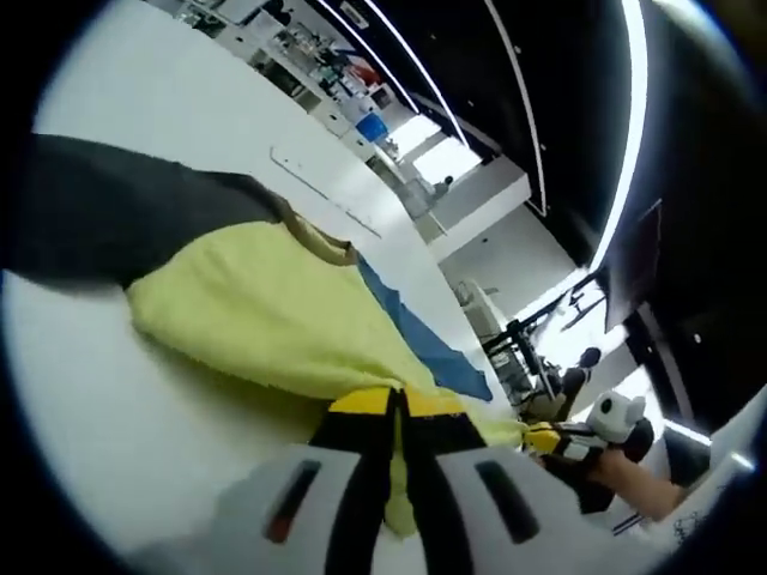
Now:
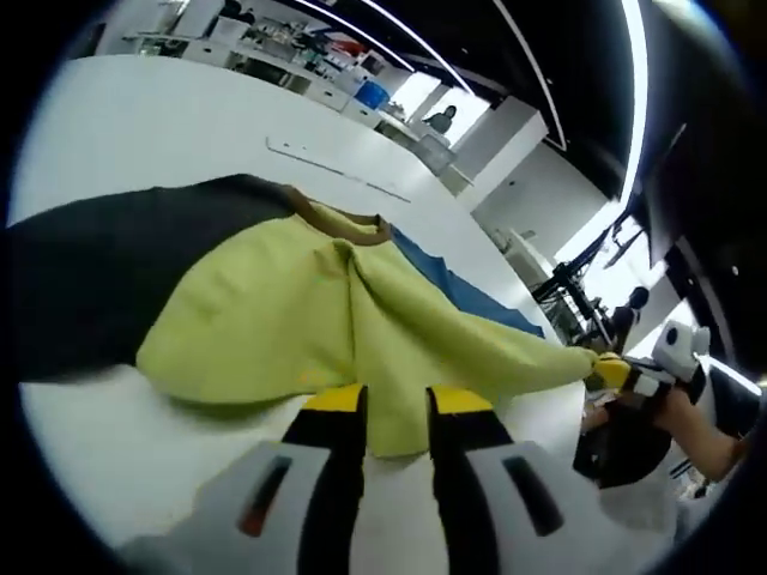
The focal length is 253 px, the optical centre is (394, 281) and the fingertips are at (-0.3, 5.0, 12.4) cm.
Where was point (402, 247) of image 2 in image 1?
[363, 273]
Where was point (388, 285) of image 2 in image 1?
[345, 303]
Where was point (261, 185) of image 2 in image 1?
[261, 190]
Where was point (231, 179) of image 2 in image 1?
[239, 177]
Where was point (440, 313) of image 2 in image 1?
[386, 338]
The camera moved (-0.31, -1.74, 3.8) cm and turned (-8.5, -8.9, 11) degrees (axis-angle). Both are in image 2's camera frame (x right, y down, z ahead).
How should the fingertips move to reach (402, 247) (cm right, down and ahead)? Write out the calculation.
Match in image 1: (363, 273)
Lens distortion: too large to triangulate
Estimated depth ≈ 31.0 cm
Right of the camera = (x - centre x) * depth / focal length = (402 - 394) * 31.0 / 253 = 1.0 cm
Down from the camera = (y - centre y) * depth / focal length = (247 - 281) * 31.0 / 253 = -4.2 cm
From the fingertips = (right, down, depth) - fingertips = (1.0, -4.2, 31.0) - (-0.3, 5.0, 12.4) = (1.3, -9.2, 18.6) cm
Would closing now pinch that exact spot? no
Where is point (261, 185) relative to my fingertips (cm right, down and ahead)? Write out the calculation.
Match in image 1: (261, 190)
Lens distortion: too large to triangulate
Estimated depth ≈ 19.7 cm
Right of the camera ≈ -12.2 cm
Down from the camera ≈ -8.8 cm
From the fingertips = (right, down, depth) - fingertips = (-12.2, -8.8, 19.7) - (-0.3, 5.0, 12.4) = (-11.9, -13.8, 7.3) cm
Would closing now pinch that exact spot? no
